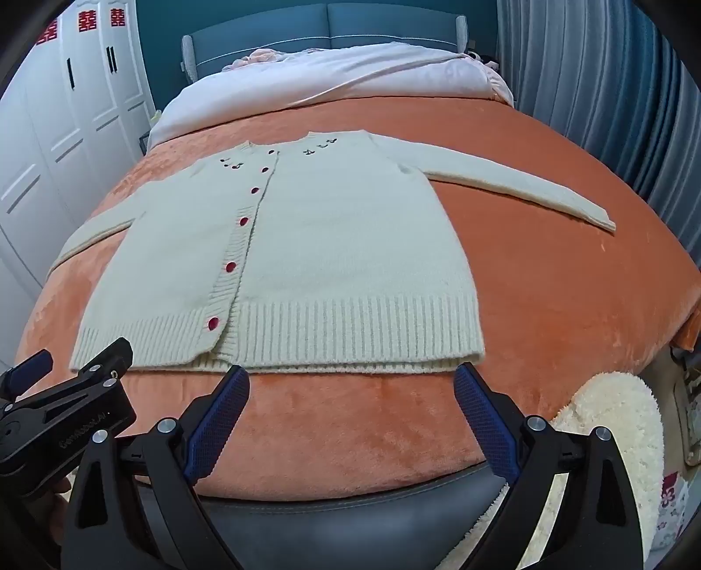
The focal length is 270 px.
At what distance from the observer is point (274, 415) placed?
17.6 centimetres

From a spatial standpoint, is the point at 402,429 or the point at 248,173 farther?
the point at 248,173

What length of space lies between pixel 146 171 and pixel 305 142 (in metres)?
0.51

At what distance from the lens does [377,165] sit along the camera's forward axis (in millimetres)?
376

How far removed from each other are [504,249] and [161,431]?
1.087 ft

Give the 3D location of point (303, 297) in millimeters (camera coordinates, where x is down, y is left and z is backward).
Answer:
(2, 39, -225)

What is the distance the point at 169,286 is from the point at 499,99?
5.047ft

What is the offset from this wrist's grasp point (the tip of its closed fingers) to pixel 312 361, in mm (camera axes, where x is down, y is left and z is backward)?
(11, 29, -59)

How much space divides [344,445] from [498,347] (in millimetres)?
146

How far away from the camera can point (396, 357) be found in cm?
18.8

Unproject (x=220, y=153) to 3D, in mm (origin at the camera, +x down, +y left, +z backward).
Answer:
(-312, 287, -488)

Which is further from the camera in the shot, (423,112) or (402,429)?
(423,112)

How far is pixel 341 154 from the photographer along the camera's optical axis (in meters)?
0.41

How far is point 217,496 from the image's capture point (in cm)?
14.2

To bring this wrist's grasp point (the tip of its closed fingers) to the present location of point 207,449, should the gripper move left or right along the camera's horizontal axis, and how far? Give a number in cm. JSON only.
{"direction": "left", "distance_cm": 4.7}

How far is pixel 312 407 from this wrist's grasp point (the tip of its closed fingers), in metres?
0.07

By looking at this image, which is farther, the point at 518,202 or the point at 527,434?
the point at 518,202

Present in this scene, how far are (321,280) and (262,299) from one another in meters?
0.05

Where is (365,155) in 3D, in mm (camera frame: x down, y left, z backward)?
(-229, -24, -403)

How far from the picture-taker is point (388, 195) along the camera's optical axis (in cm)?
31.6

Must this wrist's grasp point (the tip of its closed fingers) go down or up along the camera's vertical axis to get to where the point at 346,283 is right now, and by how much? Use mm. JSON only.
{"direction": "up", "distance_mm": 46}

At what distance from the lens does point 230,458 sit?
0.16 metres

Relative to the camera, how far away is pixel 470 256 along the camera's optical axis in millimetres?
267

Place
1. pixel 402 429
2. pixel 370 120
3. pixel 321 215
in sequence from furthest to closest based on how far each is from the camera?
pixel 370 120
pixel 321 215
pixel 402 429

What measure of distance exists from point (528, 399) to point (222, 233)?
353mm

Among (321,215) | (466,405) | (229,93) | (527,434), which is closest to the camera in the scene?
(527,434)

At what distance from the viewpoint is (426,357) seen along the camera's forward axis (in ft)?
0.60
